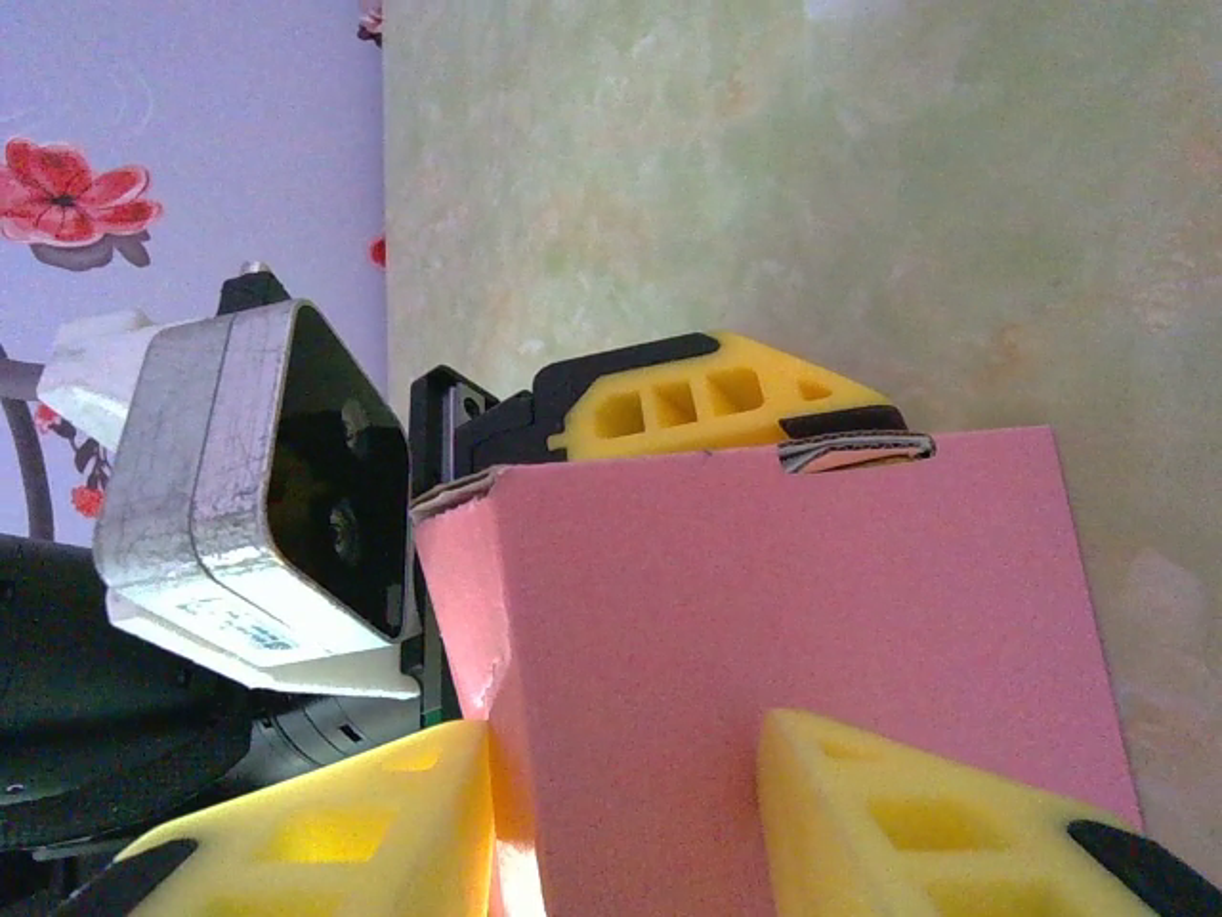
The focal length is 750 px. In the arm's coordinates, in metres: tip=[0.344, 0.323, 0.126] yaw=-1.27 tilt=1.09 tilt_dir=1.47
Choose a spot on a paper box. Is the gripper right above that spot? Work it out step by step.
Paper box: at (638, 602)
Spot straight below the gripper: (1117, 608)
Error right in the picture ≈ 0.004 m
Error up in the picture ≈ 0.020 m
Picture right, in the arm's axes = (cos(yaw), sin(yaw)) = (cos(-1.27), sin(-1.27)) = (0.296, -0.955)
Picture up, in the arm's axes = (-sin(yaw), cos(yaw)) = (0.955, 0.296)
Move = error right · picture right + error up · picture up = 0.004 · (0.296, -0.955) + 0.020 · (0.955, 0.296) = (0.020, 0.002) m
Target = tip + move = (0.344, 0.323) + (0.020, 0.002) = (0.364, 0.325) m
Distance to move = √(0.020² + 0.002²) = 0.02010 m
Lined up (within 0.02 m)? 0.02010 ≥ 0.02, so no
